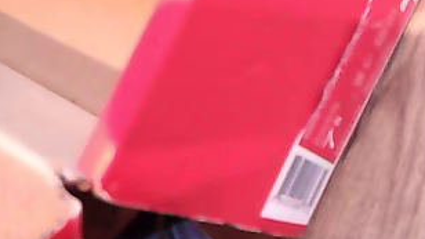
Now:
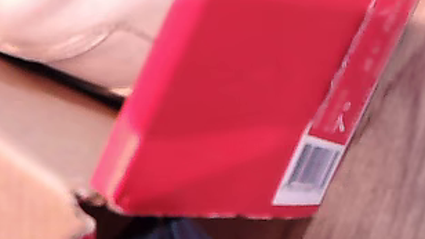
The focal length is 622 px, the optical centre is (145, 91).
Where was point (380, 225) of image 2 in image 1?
[368, 238]
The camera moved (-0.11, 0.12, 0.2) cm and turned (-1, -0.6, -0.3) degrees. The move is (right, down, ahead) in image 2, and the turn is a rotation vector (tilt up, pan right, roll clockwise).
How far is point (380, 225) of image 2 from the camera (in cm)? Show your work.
In image 1: (368, 238)
Lens distortion: small
Corrected for the turn = (368, 238) rotated by (1, 0.6, 0.3) degrees = (374, 228)
Disparity in x = 374 − 380 = -6 px, too small to triangulate
Depth by eye ≈ 18.2 cm
